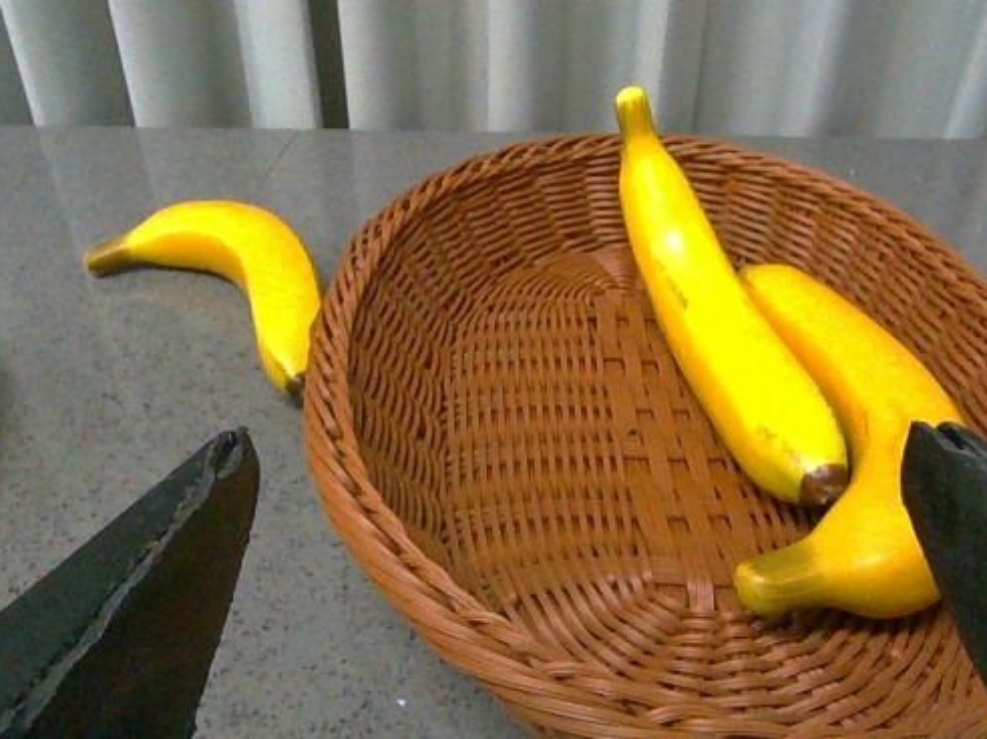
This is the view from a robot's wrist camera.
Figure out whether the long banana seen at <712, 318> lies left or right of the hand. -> Right
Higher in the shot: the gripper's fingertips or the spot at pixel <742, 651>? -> The gripper's fingertips
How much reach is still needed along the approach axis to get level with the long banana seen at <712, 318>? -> 19.3 cm
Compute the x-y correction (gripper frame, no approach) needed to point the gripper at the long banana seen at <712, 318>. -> Right by 8.0 cm; down by 10.9 cm
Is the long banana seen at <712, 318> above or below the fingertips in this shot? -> Above
